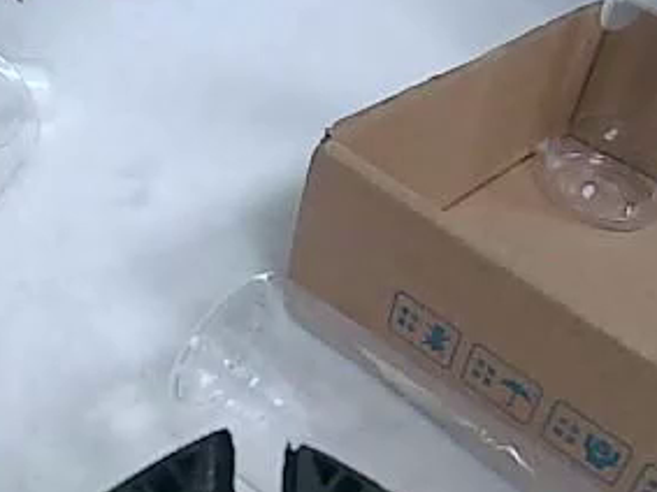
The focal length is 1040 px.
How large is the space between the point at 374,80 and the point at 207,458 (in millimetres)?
262

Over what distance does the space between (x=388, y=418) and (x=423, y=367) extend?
0.051ft

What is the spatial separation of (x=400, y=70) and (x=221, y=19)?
0.224ft

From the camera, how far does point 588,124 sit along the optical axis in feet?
1.139

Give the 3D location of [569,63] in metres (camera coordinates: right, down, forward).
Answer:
(0.075, -0.056, 0.332)

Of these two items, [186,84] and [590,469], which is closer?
[590,469]

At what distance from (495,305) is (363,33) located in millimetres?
203

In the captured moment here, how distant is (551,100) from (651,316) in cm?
7.9

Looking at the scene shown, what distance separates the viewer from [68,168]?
308 millimetres

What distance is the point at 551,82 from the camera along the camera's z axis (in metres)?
0.330

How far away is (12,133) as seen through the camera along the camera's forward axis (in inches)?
12.46

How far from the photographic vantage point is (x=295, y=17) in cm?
40.3

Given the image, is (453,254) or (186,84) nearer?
(453,254)

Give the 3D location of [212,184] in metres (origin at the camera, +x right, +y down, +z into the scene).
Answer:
(-0.035, -0.018, 0.315)

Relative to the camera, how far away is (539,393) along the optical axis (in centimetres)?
22.5

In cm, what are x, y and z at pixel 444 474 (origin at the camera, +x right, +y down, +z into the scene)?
(2.7, 5.3, 24.1)

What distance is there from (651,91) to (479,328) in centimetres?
13.8

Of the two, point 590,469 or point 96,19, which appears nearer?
point 590,469

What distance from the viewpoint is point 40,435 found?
0.233 meters

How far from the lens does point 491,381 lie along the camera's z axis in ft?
0.768

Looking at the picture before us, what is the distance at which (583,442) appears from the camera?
0.222m
